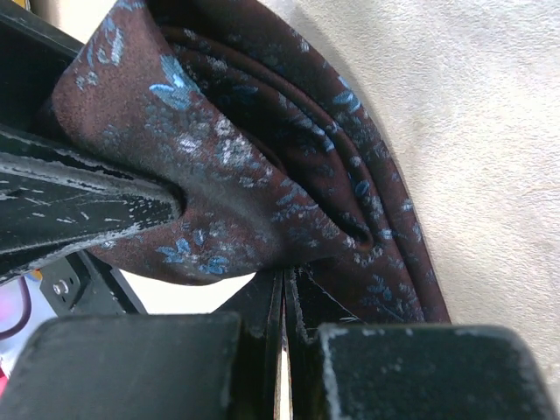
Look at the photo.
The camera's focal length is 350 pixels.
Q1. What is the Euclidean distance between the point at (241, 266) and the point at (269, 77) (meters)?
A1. 0.056 meters

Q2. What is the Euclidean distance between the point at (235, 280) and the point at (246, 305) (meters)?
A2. 0.098 meters

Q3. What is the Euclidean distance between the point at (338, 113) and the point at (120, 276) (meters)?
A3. 0.235 meters

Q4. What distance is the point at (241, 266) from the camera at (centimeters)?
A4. 10.7 centimeters

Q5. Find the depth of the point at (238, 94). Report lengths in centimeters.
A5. 8.8 centimeters

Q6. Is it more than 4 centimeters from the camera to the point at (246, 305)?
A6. yes

